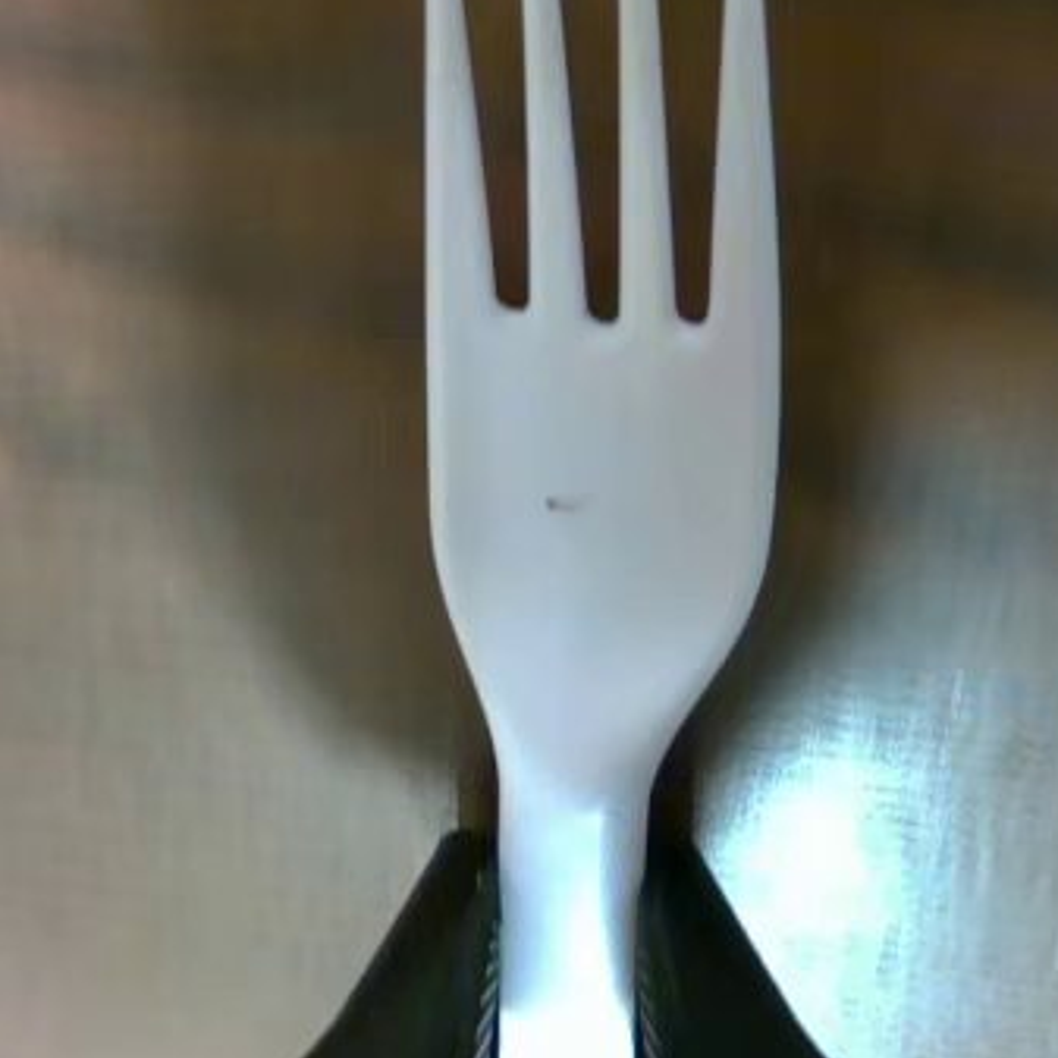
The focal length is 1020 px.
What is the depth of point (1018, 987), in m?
0.098
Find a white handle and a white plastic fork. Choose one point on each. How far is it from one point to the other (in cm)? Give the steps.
White handle: pixel (572, 842), depth ≈ 8.9 cm
White plastic fork: pixel (601, 419), depth ≈ 7.4 cm
Offset in the image plane ≈ 3.5 cm
Depth offset = 8.9 - 7.4 = 1.5 cm
Total distance = √(offset in the image plane² + depth offset²) = √(3.5² + 1.5²) = 3.8 cm
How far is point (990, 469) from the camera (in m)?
0.074
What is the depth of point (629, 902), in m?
0.090
